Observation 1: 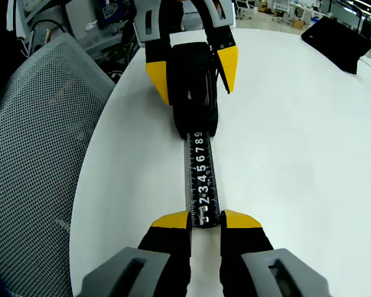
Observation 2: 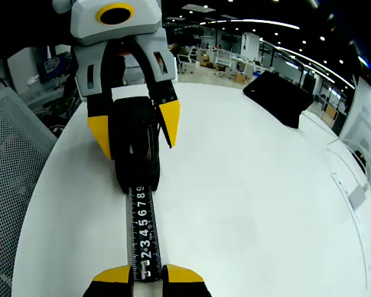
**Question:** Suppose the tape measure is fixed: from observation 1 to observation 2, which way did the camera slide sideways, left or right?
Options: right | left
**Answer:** right

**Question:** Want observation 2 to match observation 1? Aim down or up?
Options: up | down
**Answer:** down

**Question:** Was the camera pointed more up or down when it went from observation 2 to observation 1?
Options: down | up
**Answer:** down

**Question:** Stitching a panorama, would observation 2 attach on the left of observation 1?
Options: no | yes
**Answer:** no

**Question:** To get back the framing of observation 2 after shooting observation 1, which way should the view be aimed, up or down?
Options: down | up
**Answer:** up

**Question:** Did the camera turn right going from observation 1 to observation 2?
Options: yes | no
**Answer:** yes

